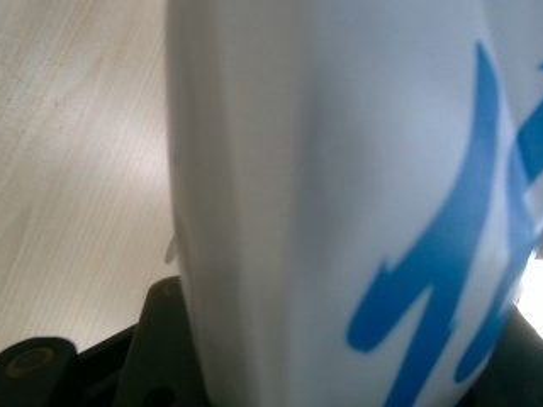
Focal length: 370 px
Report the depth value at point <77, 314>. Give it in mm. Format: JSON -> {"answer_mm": 260}
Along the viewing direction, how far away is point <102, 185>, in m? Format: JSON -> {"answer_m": 0.24}
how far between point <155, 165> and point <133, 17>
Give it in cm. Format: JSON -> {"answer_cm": 12}
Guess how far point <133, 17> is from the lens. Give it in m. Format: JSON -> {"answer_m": 0.21}
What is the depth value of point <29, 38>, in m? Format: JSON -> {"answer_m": 0.15}
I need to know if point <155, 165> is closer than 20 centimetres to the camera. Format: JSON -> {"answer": false}
